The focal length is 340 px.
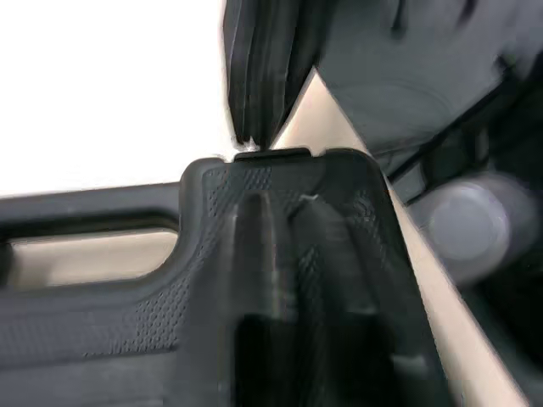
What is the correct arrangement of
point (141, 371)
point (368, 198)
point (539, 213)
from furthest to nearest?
point (539, 213) → point (368, 198) → point (141, 371)

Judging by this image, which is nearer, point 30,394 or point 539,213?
point 30,394

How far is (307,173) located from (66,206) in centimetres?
7.9

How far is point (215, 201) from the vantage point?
0.09 m

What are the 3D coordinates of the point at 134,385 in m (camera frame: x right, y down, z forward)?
(-0.029, 0.039, 0.069)

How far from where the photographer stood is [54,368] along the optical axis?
0.07 metres

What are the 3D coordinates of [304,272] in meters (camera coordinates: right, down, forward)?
(0.006, 0.014, 0.066)

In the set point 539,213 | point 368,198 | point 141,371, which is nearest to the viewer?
point 141,371

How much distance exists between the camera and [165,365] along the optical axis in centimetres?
6.9

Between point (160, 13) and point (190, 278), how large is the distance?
25.3cm

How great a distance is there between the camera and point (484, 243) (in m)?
0.30

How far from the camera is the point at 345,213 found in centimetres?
9.1

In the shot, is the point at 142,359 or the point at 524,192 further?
the point at 524,192

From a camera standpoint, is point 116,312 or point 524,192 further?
point 524,192

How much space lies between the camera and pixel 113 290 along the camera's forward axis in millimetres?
81

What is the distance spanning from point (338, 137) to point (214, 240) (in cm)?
12.6

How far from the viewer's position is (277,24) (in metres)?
0.09

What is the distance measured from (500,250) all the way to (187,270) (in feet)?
1.05

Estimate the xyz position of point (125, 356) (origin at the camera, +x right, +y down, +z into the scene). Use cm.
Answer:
(-3.2, 3.4, 7.2)

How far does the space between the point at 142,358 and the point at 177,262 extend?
0.02m

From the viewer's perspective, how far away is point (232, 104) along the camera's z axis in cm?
10.3

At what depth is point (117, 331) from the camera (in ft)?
0.24
